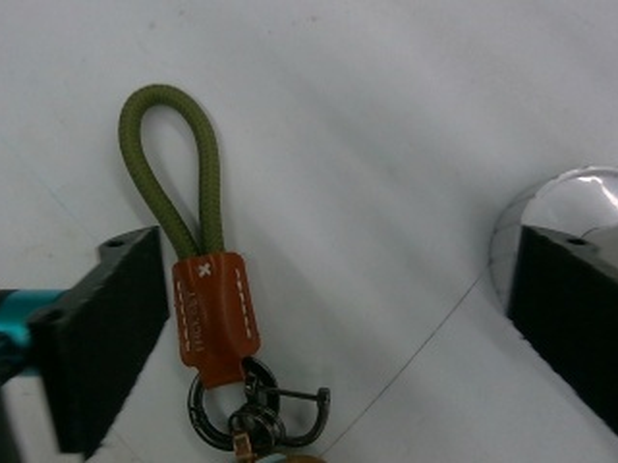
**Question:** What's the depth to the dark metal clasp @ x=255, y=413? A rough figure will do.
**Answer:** 12 cm

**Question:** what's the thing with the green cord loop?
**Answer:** it's a keychain with a brown leather piece and a metal clasp.

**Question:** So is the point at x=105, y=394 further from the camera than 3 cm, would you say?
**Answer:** yes

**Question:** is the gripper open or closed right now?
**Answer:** it's open, with its two fingers spread wide apart.

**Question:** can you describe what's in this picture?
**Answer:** a keychain with a green cord loop and brown leather tab lies on a white surface between two black gripper fingers, with a shiny silvery round object at the right and something teal at the left edge.

